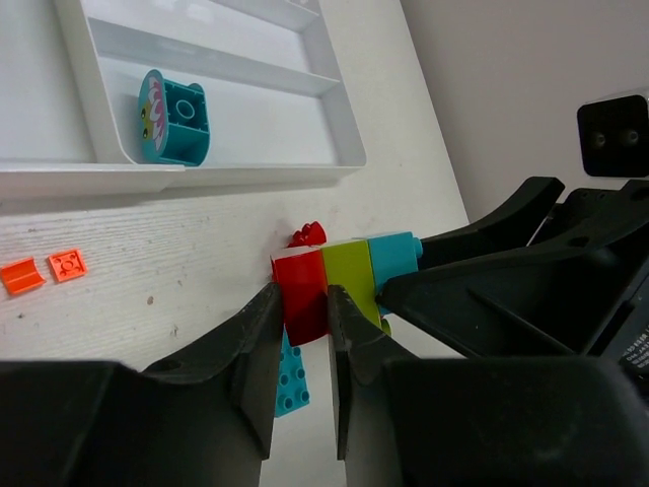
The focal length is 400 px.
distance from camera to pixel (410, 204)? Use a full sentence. The distance between the lens and pixel (410, 204) is 21.6 in.
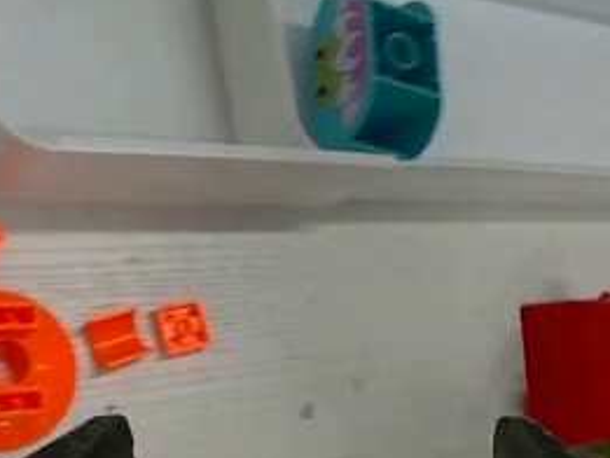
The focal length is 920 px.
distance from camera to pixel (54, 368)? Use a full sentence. The distance between the lens and pixel (54, 368) is 10.6 in.
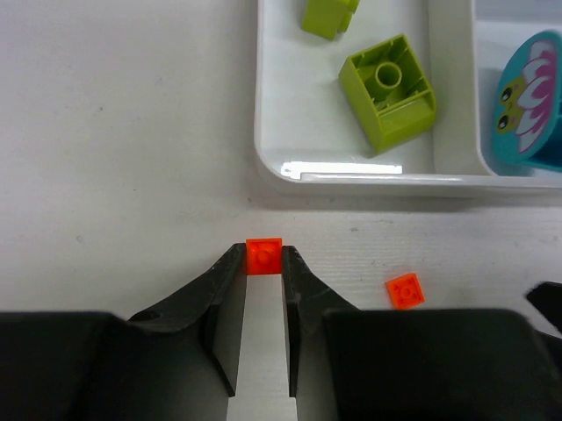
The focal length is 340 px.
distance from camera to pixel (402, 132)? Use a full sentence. The distance between the lens and pixel (402, 132) is 6.7 in.
